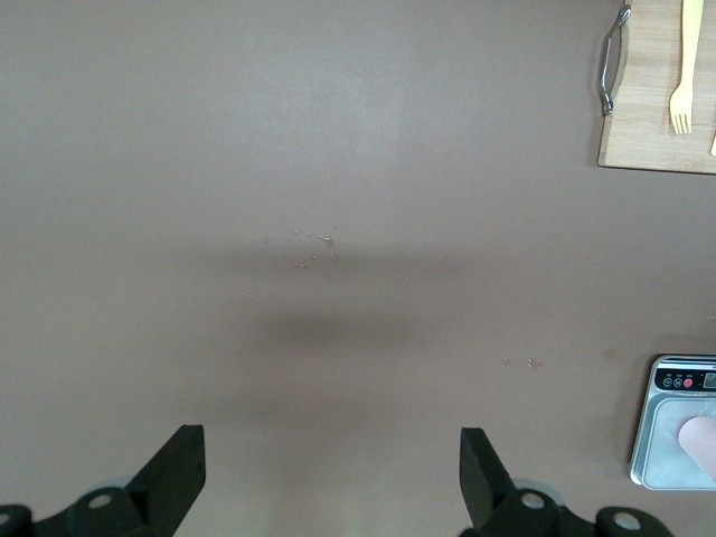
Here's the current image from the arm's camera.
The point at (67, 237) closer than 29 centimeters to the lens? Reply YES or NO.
NO
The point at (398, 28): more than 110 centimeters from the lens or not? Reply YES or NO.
NO
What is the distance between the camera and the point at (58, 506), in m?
0.62 meters
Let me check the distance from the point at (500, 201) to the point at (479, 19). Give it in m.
0.21 meters
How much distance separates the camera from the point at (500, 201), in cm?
55 centimeters
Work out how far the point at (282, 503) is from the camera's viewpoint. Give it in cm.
64 centimeters
